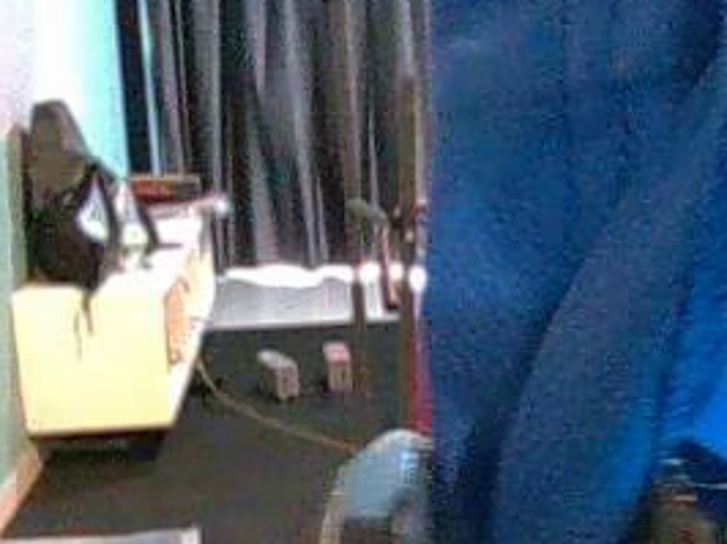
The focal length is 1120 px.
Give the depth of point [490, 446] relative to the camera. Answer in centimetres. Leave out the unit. 9.8
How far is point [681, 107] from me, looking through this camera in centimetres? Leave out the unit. 9.1
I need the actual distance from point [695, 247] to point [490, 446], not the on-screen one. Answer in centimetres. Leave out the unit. 2.6
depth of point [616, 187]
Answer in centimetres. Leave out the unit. 9.6
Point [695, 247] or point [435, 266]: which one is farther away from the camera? point [435, 266]
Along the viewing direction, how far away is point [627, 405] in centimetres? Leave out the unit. 8.7
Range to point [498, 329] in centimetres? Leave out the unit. 10.0
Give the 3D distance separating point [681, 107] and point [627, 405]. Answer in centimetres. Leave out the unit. 2.5
